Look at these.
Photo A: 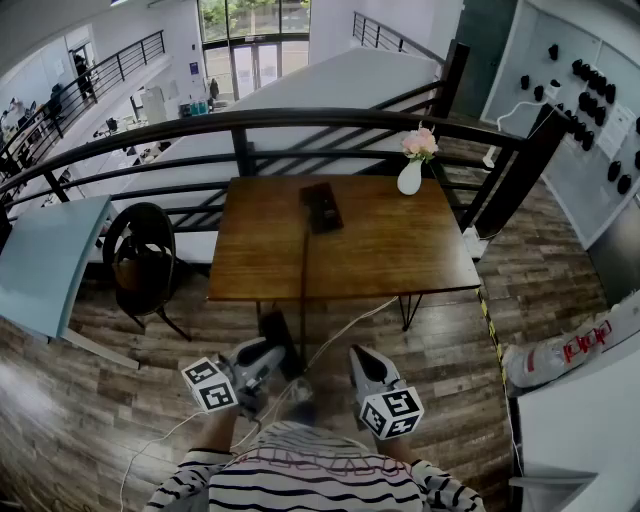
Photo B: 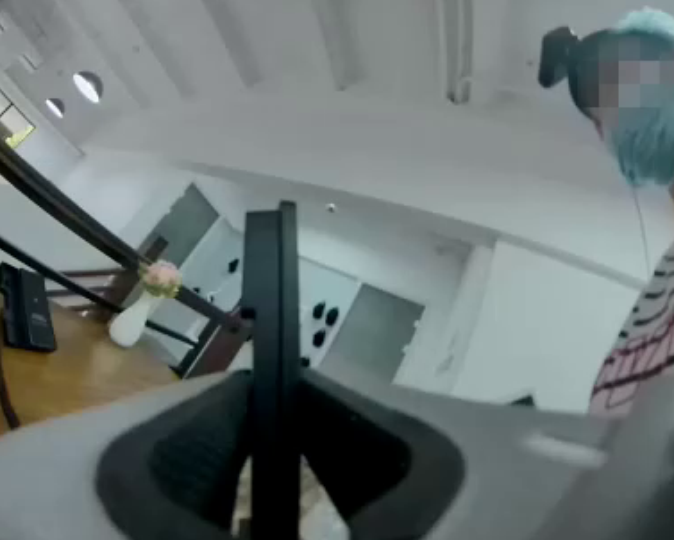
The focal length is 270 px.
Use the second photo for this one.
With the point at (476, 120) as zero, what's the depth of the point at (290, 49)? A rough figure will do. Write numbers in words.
forty-three centimetres
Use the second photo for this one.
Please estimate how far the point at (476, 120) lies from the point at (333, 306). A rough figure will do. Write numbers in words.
three hundred twenty-seven centimetres
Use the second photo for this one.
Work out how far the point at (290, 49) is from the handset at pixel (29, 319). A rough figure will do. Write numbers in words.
three hundred ninety-four centimetres
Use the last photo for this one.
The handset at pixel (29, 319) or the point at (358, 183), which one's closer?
the handset at pixel (29, 319)
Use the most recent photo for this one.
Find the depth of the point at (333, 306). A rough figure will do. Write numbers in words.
four hundred fifty-three centimetres
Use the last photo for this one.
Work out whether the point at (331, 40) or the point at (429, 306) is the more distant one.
the point at (429, 306)
